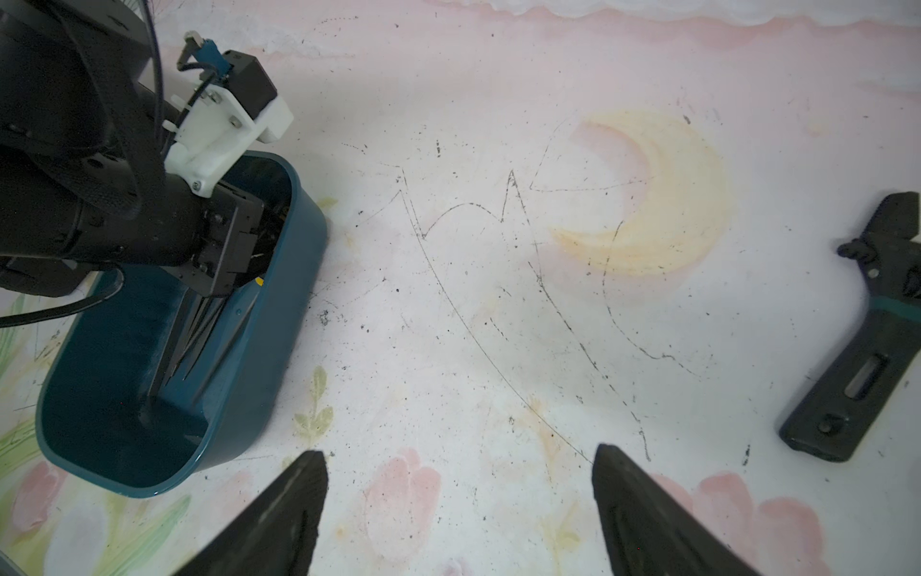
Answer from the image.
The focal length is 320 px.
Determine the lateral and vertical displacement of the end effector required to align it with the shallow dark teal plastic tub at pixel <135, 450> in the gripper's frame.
left by 25.0 centimetres, then down by 13.3 centimetres
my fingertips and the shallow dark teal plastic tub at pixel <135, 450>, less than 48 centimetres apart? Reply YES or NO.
YES
